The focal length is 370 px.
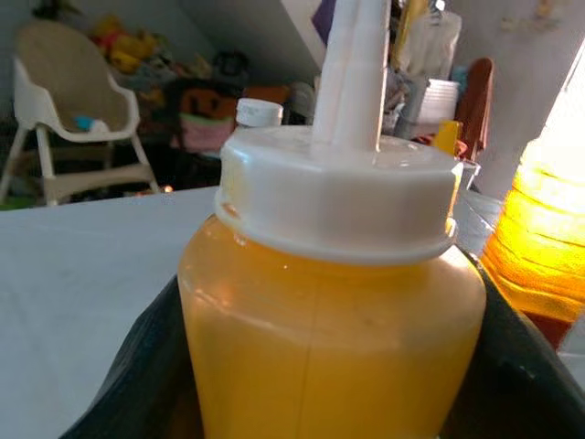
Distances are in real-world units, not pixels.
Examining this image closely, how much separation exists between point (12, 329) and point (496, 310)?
0.280m

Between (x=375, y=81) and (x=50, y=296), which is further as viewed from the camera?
(x=50, y=296)

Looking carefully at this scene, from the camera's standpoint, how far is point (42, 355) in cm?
22.0

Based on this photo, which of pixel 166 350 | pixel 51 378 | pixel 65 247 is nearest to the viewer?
pixel 166 350

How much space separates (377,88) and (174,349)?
2.12 inches

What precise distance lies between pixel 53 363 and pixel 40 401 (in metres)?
0.027

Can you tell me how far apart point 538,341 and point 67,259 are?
0.348 meters

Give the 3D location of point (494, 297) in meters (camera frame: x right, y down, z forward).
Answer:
(0.036, 0.015, 0.067)

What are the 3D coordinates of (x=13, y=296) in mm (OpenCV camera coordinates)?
(-201, 57, 263)

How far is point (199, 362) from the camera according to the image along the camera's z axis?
60 mm

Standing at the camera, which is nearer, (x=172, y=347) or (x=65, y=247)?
(x=172, y=347)

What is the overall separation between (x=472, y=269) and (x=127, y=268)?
308 mm

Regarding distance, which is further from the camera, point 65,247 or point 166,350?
point 65,247

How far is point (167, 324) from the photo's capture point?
0.061 m

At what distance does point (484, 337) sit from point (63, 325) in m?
0.266

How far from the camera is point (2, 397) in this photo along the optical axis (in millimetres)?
192

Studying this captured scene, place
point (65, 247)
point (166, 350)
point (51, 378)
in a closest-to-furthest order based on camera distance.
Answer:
point (166, 350)
point (51, 378)
point (65, 247)

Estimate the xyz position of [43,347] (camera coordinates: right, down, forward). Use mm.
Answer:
(-154, 80, 225)

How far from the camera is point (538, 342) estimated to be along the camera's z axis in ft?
0.198

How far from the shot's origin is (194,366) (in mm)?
61

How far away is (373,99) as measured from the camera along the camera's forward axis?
0.204 feet

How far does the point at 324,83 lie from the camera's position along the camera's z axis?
63mm

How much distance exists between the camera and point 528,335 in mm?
61
